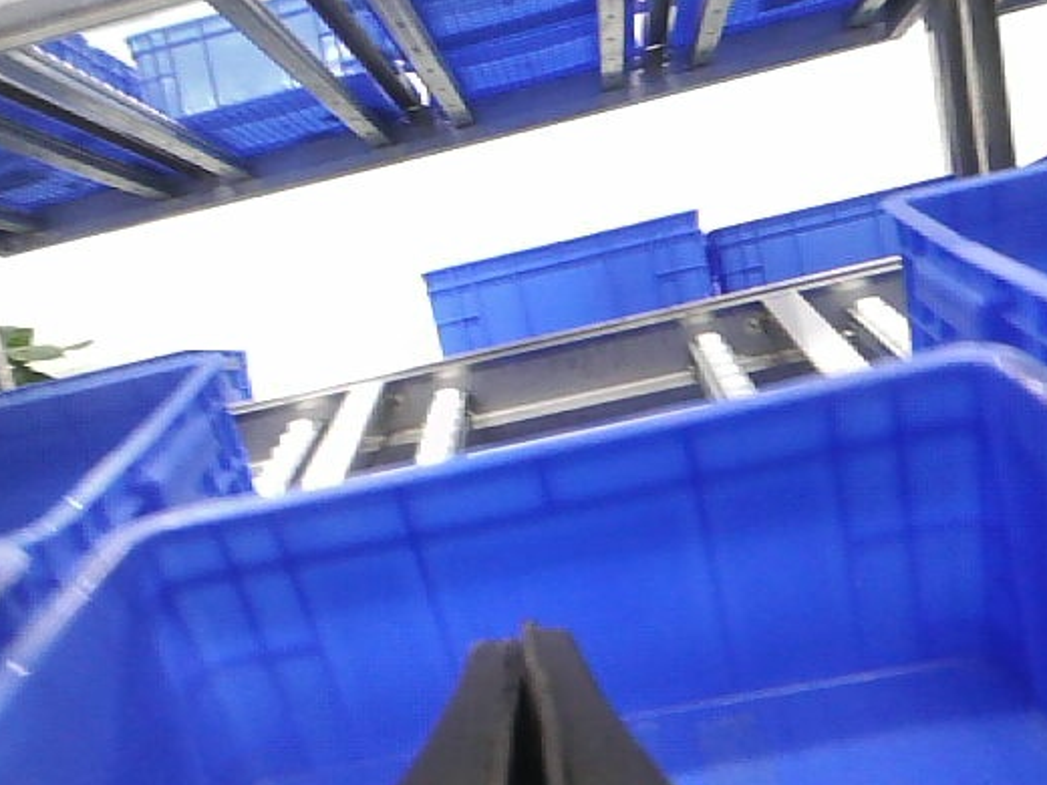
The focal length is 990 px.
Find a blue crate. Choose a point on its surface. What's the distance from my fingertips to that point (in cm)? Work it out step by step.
Where the fingertips would meet: pixel (528, 712), depth ≈ 11.7 cm
Blue crate: pixel (641, 266), depth ≈ 149.7 cm
Forward = object depth − fingertip depth = 149.7 − 11.7 = 138.0 cm
Right of the fingertips ≈ 20.6 cm
Down from the fingertips ≈ -29.4 cm
Total distance = √(forward² + right² + down²) = √(138.0² + 20.6² + (-29.4)²) = 142.6 cm
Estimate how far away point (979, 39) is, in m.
1.719
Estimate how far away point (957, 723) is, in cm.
46.4
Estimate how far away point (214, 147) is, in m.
1.895
